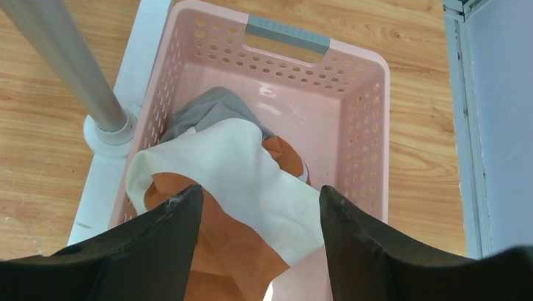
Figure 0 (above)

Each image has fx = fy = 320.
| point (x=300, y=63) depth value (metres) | 0.32 |
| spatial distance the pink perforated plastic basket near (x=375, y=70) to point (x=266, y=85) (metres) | 0.12 |
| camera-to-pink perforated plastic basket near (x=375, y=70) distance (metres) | 0.31 |
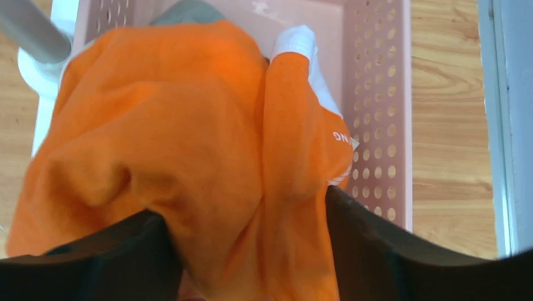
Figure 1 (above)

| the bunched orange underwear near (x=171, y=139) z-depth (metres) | 0.11 |
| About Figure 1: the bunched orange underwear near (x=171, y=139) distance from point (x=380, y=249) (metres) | 0.08 |
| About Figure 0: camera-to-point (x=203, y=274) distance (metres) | 0.27 |
